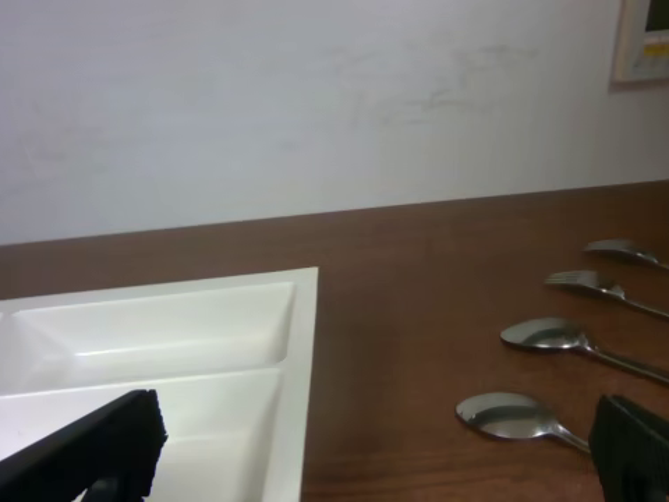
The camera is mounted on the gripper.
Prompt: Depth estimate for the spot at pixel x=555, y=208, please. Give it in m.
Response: 0.567

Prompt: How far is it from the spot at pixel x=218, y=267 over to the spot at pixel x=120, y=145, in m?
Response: 0.220

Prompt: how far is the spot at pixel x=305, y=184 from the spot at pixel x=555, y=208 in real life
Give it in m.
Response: 0.332

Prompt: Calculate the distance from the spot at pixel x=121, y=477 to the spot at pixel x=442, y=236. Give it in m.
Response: 0.483

